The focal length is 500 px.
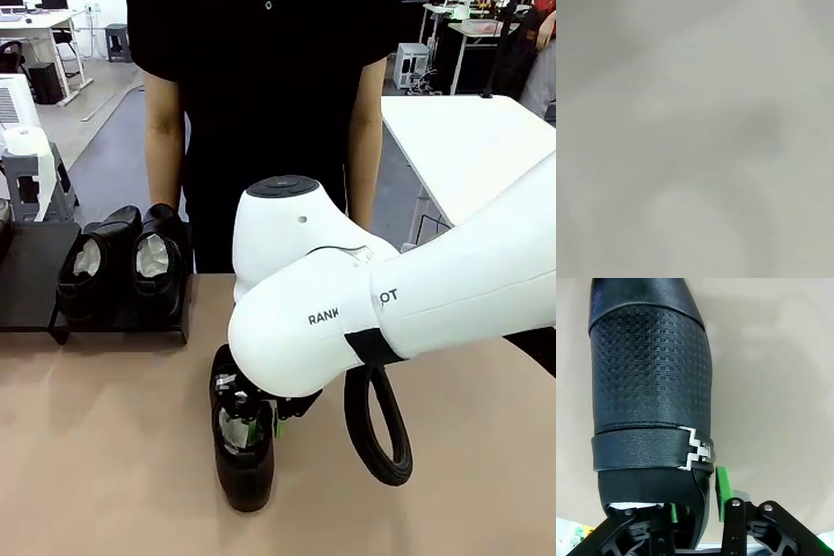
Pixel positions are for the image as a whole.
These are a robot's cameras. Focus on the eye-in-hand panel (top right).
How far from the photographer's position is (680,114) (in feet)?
0.846

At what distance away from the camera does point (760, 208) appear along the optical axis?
0.284 metres

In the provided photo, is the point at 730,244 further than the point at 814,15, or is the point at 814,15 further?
the point at 730,244

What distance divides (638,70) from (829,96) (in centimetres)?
10.5

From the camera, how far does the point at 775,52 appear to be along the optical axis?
0.255 metres

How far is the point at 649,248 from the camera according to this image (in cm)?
28.0

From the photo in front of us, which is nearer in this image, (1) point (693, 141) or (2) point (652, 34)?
(2) point (652, 34)

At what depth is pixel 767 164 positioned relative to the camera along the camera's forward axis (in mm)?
276

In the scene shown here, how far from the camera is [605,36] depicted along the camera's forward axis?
0.239 meters

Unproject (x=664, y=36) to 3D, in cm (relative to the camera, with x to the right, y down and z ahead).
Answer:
(-1.6, -5.1, 24.4)

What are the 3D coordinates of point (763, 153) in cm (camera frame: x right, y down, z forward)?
(3.8, 0.8, 27.3)

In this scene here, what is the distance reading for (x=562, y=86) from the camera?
0.798ft

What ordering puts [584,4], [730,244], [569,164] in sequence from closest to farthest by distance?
1. [584,4]
2. [569,164]
3. [730,244]

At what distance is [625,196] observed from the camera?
268 millimetres

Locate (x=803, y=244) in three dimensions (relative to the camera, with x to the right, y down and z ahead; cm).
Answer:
(6.6, 6.5, 29.7)

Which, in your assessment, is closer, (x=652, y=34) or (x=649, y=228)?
(x=652, y=34)

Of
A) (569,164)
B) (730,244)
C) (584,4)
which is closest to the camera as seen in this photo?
(584,4)

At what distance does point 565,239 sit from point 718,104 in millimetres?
113

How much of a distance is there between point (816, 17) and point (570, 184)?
0.157 meters

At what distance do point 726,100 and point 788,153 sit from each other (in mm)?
48

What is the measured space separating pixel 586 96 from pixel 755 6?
0.315 ft

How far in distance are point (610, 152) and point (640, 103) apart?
0.030 metres

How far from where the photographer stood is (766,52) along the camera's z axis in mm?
254
